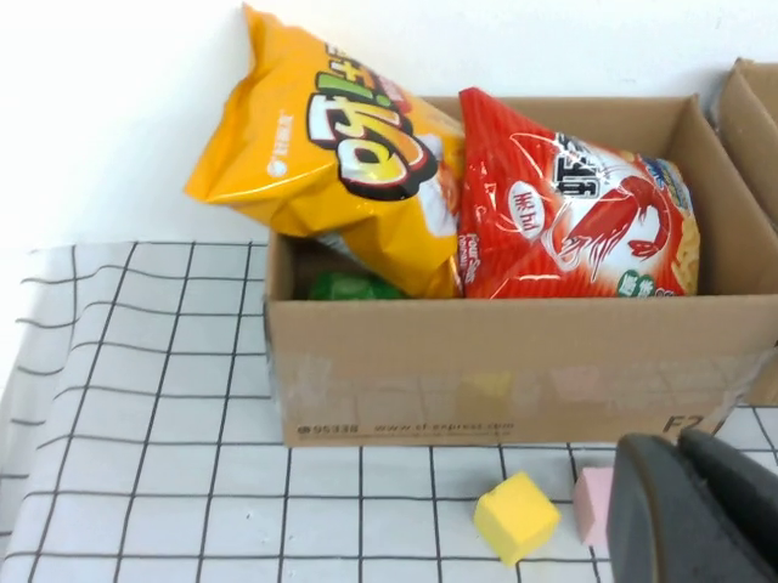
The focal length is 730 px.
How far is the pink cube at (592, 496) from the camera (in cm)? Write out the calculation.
Actual size ~ 4.8 cm
Opposite edges: (588, 545), (595, 468)
Size in the image = sqrt((595 - 588)**2 + (545 - 468)**2) = 77 px
Distance = focal length * actual size / size in the image = 730 * 4.8 / 77 = 45.5 cm
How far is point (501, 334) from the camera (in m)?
0.416
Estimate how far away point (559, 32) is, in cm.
53.0
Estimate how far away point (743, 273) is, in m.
0.465
